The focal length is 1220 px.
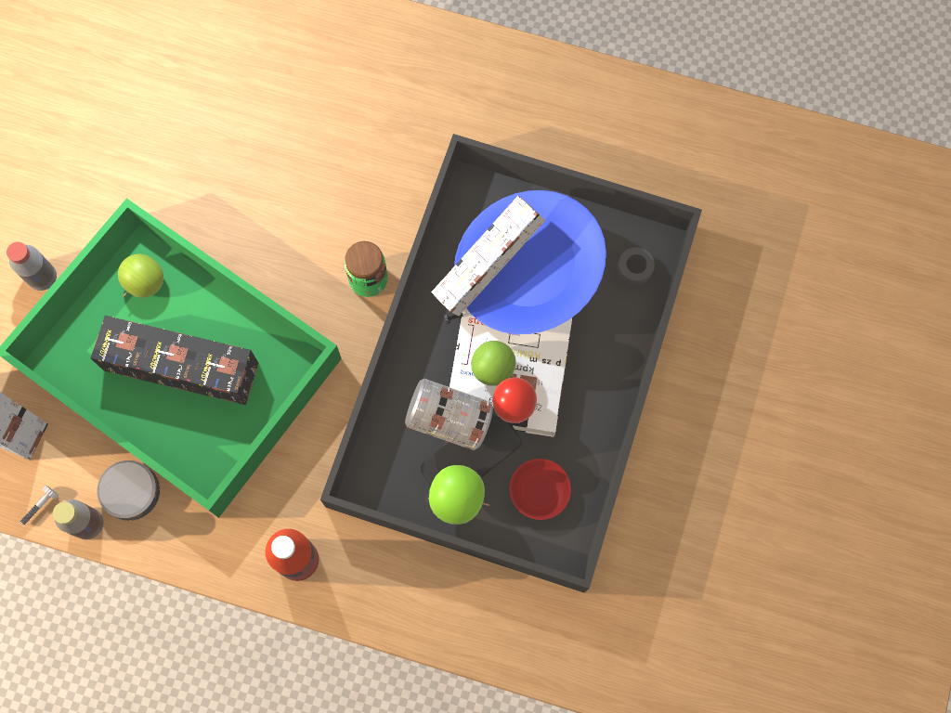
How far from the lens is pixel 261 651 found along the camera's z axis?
2.608 m

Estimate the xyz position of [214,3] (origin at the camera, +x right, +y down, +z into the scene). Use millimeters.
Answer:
(-433, -588, 2033)

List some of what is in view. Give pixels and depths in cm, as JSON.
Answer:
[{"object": "plate", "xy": [540, 266], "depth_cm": 184.4}]

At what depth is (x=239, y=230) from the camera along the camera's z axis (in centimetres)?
192.5

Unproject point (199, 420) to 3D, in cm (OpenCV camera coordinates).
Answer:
(-41.6, 9.6, 184.0)

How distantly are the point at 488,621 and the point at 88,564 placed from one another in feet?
4.044

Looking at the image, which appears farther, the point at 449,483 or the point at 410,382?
the point at 410,382

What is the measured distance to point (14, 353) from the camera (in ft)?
5.967

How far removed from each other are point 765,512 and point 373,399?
0.609m

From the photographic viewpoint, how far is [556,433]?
72.50 inches

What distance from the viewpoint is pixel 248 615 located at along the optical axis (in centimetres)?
262.8

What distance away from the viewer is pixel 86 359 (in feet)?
6.111

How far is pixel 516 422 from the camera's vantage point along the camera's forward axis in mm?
1772

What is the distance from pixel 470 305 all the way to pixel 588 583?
447mm

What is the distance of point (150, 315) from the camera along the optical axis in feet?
6.177

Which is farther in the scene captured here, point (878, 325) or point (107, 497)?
point (878, 325)

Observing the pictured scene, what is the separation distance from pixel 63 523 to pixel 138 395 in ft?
0.794
